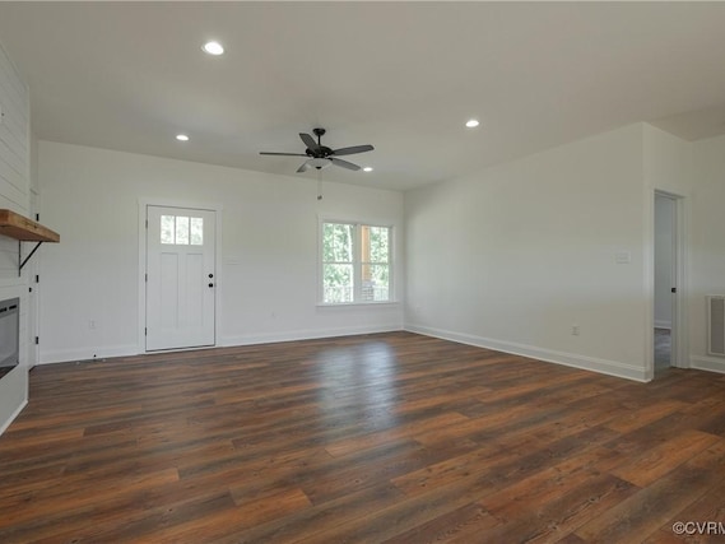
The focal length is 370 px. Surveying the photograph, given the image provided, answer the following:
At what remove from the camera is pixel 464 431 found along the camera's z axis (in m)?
2.65

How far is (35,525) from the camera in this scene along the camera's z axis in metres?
1.58

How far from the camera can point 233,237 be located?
18.4ft

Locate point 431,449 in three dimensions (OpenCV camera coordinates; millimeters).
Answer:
(434, 1127, 2383)

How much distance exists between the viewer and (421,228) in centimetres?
692

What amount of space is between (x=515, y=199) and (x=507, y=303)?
1.47 m

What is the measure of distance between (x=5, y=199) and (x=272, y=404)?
2505 mm

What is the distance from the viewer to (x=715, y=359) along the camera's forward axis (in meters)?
4.44

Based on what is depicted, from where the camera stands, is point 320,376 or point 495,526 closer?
point 495,526

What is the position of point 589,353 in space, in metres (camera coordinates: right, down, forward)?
(2.63, 0.95, 4.45)

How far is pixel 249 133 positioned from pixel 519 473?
404 cm

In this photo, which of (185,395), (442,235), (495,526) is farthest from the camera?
(442,235)

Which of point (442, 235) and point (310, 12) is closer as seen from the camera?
point (310, 12)

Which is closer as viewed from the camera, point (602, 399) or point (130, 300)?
point (602, 399)

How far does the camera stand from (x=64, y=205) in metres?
4.49

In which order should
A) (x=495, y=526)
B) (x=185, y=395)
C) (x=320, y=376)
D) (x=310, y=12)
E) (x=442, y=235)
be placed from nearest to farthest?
(x=495, y=526) < (x=310, y=12) < (x=185, y=395) < (x=320, y=376) < (x=442, y=235)

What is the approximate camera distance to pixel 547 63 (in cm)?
288

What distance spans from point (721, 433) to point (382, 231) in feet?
17.6

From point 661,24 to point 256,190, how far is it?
4.92 metres

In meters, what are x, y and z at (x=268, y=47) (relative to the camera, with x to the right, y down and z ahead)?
(-0.67, -1.59, 2.60)

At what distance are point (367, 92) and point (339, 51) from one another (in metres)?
0.65

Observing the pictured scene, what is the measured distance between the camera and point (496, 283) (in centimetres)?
554

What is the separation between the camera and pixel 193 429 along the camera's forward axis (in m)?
2.60
